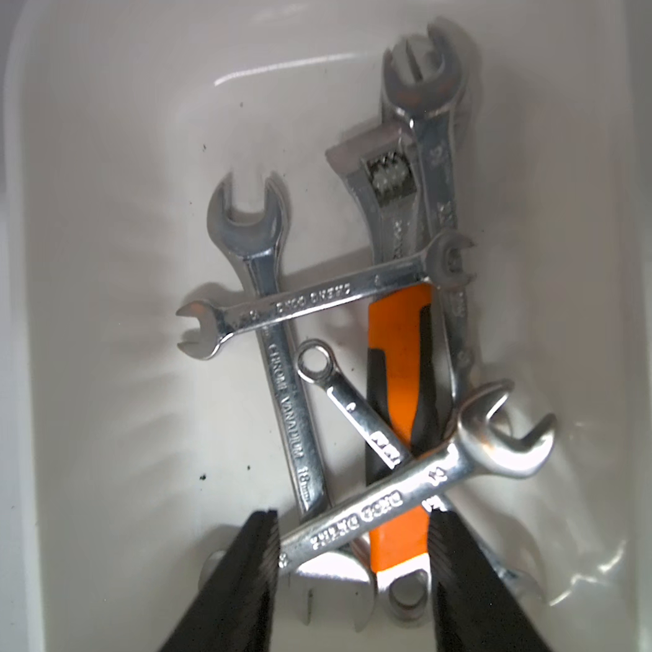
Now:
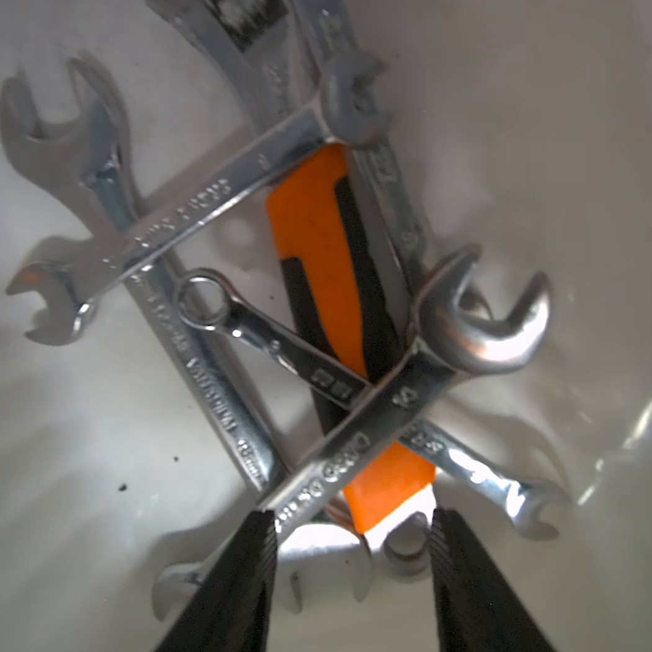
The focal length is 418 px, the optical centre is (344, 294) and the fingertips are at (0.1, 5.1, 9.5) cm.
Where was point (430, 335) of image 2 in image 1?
[465, 434]
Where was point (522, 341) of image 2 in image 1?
[529, 459]
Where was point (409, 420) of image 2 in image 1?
[433, 493]
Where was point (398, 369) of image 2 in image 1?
[435, 451]
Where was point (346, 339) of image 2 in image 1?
[403, 418]
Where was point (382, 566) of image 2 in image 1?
[383, 606]
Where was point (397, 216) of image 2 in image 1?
[458, 340]
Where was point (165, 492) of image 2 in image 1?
[232, 491]
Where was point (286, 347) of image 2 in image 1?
[360, 410]
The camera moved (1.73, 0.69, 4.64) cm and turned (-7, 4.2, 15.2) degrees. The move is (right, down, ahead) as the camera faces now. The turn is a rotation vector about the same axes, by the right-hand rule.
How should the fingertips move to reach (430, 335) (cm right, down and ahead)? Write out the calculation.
Same point in image 1: (465, 434)
Lens distortion: small, but non-square pixels can throw off triangulation
Estimated depth ≈ 10.5 cm
Right of the camera = (x - centre x) × depth / focal length = (430 - 344) × 10.5 / 418 = 2.2 cm
Down from the camera = (y - centre y) × depth / focal length = (335 - 294) × 10.5 / 418 = 1.0 cm
From the fingertips = (right, down, depth) - fingertips = (2.2, 1.0, 10.5) - (0.1, 5.1, 9.5) = (2.1, -4.1, 1.0) cm
Between the fingers? no
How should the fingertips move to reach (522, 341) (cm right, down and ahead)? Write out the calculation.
Same point in image 1: (529, 459)
Lens distortion: small, but non-square pixels can throw off triangulation
Estimated depth ≈ 11.1 cm
Right of the camera = (x - centre x) × depth / focal length = (522 - 344) × 11.1 / 418 = 4.7 cm
Down from the camera = (y - centre y) × depth / focal length = (341 - 294) × 11.1 / 418 = 1.2 cm
From the fingertips = (right, down, depth) - fingertips = (4.7, 1.2, 11.1) - (0.1, 5.1, 9.5) = (4.6, -3.9, 1.6) cm
Between the fingers? no
